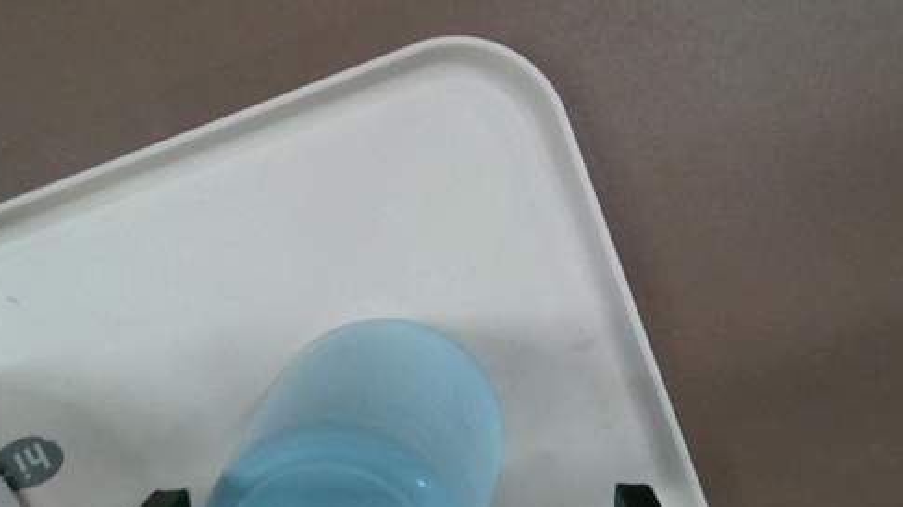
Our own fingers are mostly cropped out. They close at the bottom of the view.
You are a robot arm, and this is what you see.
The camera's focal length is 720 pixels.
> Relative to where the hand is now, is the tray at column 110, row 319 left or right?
left
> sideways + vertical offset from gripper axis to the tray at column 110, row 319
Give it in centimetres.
left: 9.8 centimetres / up: 2.8 centimetres
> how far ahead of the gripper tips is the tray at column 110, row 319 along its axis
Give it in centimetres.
~6.4 centimetres
